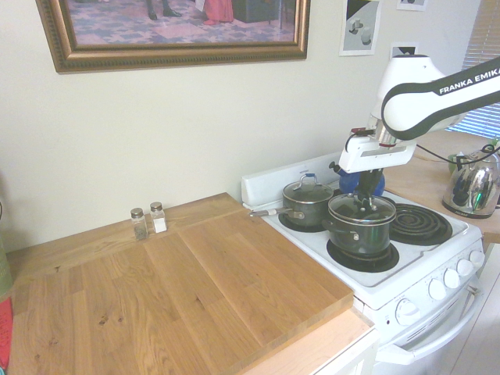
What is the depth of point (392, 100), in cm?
54.5
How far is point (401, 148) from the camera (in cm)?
74.1
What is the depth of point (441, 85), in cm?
48.6
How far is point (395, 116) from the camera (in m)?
0.542
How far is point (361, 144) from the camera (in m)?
0.681
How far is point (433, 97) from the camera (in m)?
0.498
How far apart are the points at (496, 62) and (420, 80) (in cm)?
17.3
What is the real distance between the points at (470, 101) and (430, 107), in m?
0.054
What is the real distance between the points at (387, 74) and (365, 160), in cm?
18.6
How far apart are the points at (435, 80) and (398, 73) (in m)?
0.067
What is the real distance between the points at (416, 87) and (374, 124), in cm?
16.4
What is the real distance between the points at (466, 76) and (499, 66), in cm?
4.0
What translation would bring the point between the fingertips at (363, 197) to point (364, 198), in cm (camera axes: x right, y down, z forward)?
-0.3, 0.4, -1.4
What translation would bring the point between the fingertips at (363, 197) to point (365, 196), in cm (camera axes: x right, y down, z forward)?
-0.3, -0.3, -1.8
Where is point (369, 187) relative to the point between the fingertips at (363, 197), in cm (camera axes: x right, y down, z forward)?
0.2, -2.6, -3.2
